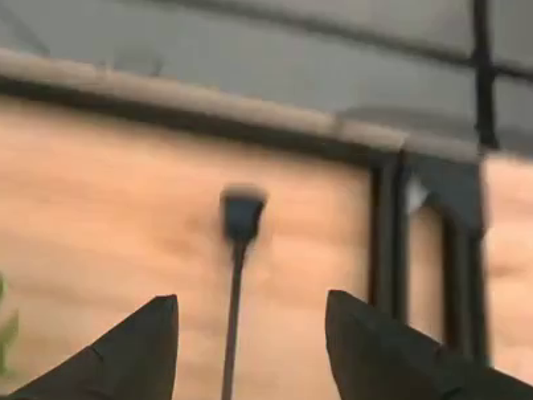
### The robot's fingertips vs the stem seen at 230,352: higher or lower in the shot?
higher

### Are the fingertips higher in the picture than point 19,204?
no

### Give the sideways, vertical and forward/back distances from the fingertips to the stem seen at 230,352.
0.2 cm left, 10.5 cm down, 12.8 cm forward

